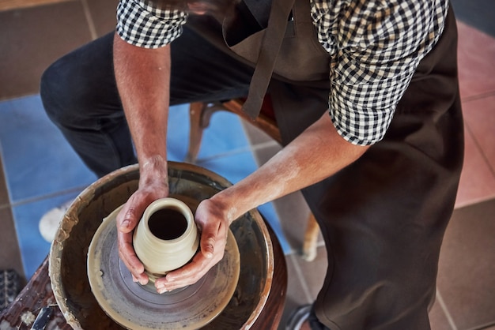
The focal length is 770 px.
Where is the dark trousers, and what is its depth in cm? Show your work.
Location: (100, 99)
Edges: (50, 117), (251, 68)
Size in the image = √((251 − 50)² + (117 − 68)²) = 207 px
Real size ≈ 41.2 cm
Depth = focal length × real size / size in the image = 770 × 41.2 / 207 = 153.3 cm
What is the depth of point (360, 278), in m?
1.377
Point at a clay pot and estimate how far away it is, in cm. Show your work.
Location: (165, 237)
Edges: (153, 281), (175, 199)
Size in the image = √((175 − 153)² + (281 − 199)²) = 85 px
Real size ≈ 13.2 cm
Depth = focal length × real size / size in the image = 770 × 13.2 / 85 = 119.6 cm
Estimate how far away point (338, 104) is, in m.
1.304
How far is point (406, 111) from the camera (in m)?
1.439
